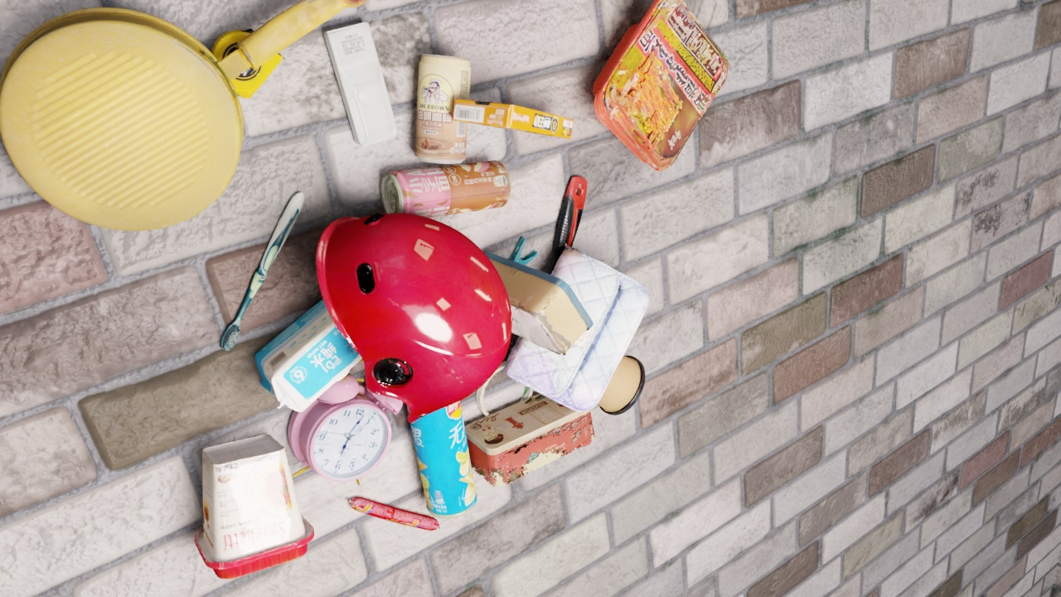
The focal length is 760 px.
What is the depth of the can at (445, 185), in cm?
89.1
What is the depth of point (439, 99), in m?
0.83
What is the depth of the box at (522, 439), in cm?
103.4
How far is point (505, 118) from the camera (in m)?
0.86
